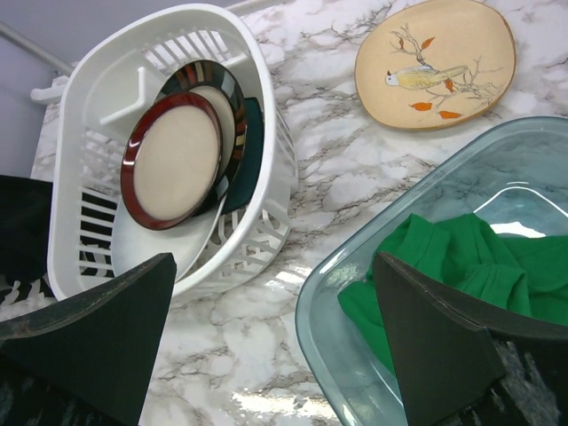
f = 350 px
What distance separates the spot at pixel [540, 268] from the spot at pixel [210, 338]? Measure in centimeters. 41.8
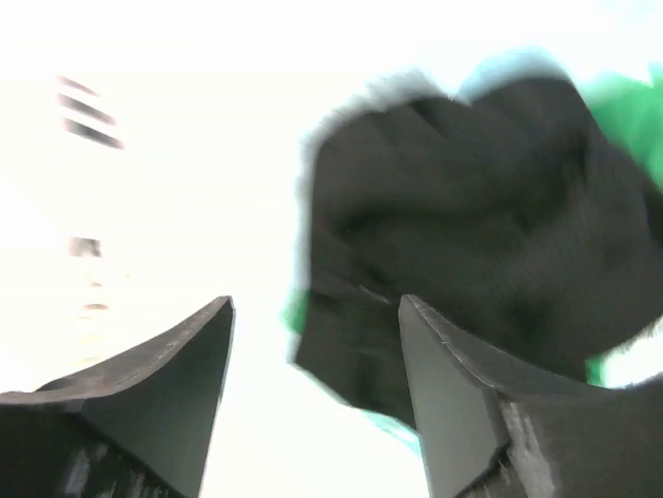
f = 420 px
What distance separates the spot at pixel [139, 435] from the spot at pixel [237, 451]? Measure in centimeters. 32.1
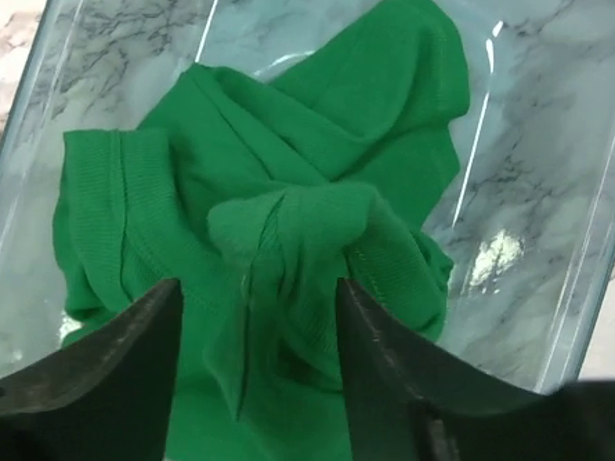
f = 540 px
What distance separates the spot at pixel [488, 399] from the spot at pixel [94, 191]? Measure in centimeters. 17.7
